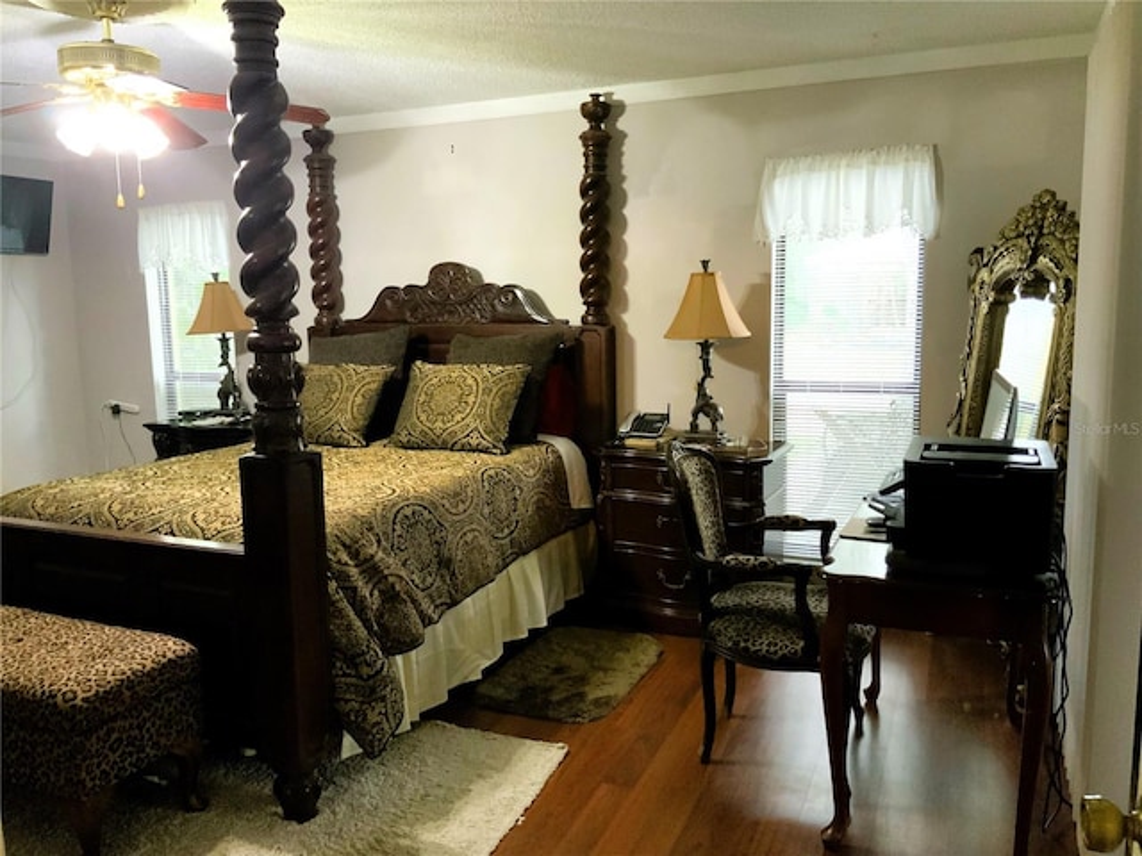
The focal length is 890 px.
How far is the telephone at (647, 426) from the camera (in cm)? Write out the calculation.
Edge pixels: (620, 426), (669, 426)
Actual size across the line of sight ≈ 21.6 cm
Size in the image = 669 − 620 = 49 px
Depth = focal length × actual size ÷ size in the image = 890 × 21.6 ÷ 49 = 392.3 cm
